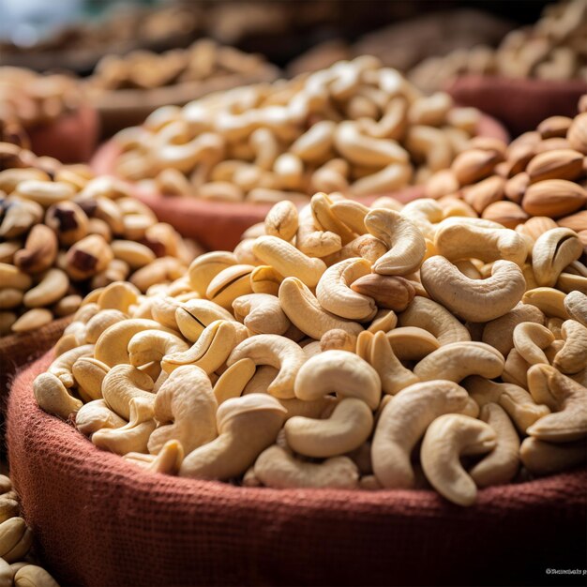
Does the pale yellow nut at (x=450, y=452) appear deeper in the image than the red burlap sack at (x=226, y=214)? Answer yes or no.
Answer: no
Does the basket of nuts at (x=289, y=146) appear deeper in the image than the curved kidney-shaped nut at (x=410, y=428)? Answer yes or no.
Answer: yes
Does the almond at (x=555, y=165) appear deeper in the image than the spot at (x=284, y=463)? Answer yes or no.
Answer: yes
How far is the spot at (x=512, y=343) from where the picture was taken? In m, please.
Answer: about 0.344 metres
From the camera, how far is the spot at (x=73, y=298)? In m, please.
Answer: about 0.436 metres
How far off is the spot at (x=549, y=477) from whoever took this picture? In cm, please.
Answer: about 31.5 centimetres
